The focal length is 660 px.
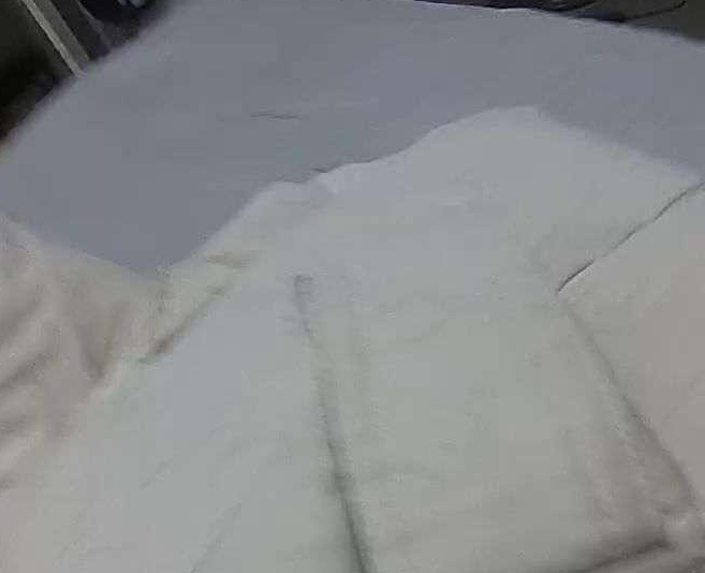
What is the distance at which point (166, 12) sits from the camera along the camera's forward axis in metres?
1.68

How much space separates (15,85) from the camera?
59.88 inches

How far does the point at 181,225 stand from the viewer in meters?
0.39

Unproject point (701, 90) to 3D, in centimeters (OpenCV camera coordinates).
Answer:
(18.1, -11.3, 30.8)

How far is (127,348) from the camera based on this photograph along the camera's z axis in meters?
0.25

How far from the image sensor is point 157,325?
10.22 inches

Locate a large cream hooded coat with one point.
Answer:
[285, 423]

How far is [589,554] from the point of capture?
0.285 ft

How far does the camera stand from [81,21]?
156.6cm

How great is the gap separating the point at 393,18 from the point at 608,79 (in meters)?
0.23

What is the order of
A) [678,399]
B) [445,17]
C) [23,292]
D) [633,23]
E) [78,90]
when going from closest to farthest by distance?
[678,399], [23,292], [445,17], [78,90], [633,23]

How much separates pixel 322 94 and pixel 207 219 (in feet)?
0.43

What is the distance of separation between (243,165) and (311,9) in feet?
0.93

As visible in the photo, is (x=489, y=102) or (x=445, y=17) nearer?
(x=489, y=102)

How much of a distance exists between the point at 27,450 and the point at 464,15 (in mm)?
426

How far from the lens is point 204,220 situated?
38.4cm

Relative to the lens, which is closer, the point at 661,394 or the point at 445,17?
the point at 661,394

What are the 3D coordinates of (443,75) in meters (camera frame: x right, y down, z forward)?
(0.057, -0.136, 0.407)
